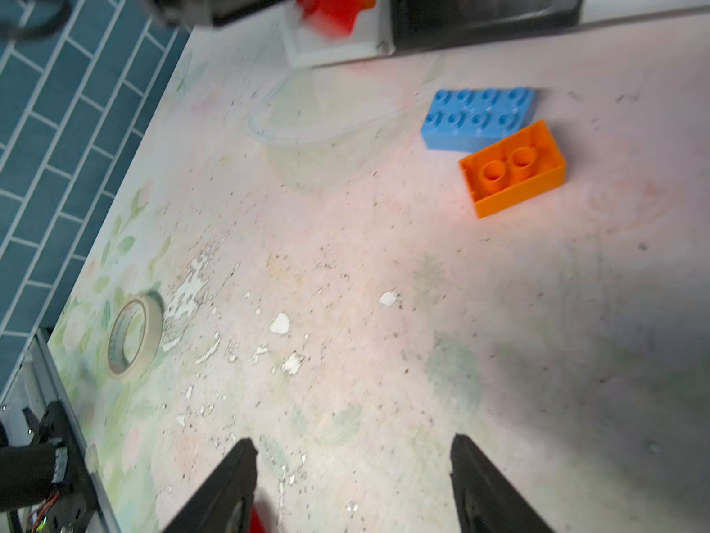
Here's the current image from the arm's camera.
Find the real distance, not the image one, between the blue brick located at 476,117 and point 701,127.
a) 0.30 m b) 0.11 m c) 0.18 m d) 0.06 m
b

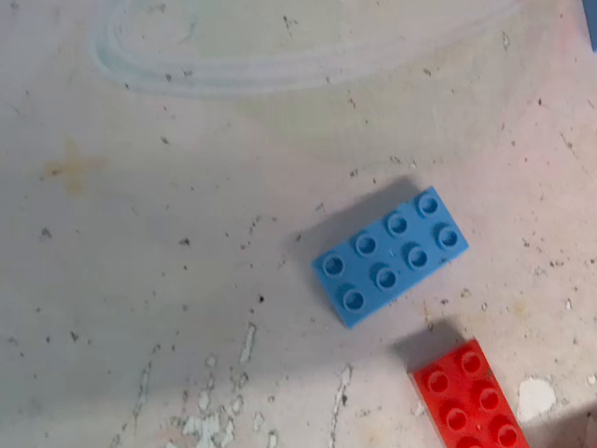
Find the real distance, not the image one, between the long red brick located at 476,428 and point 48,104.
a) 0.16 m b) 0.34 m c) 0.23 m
c

